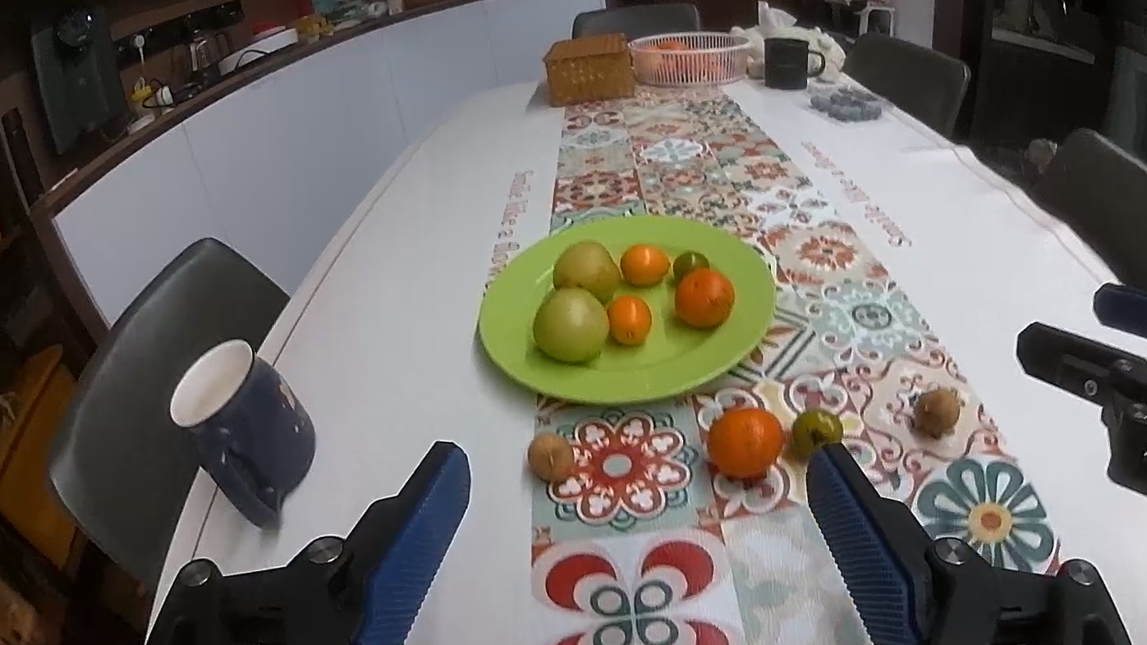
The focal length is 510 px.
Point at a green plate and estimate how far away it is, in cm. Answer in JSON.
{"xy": [677, 359], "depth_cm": 32.7}
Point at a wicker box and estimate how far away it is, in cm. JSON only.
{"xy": [586, 70], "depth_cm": 83.6}
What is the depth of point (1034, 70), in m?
1.523
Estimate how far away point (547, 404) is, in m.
0.321
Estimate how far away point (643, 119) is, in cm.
75.6
